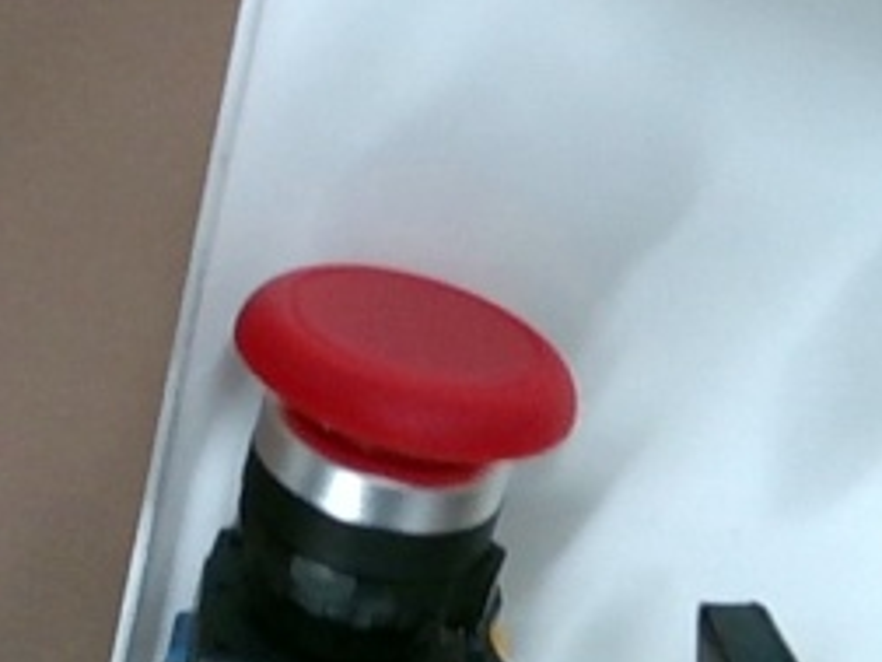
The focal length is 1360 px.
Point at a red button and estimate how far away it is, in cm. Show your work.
Location: (393, 362)
Opposite edges: (253, 297), (555, 442)
Size in pixels = √((555 - 253)² + (442 - 297)²) = 335 px
Physical size ≈ 4.8 cm
Depth = focal length · physical size / size in pixels = 1360 · 4.8 / 335 = 19.5 cm
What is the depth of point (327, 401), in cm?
18.4
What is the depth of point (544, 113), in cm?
23.0
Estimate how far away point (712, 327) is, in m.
0.240
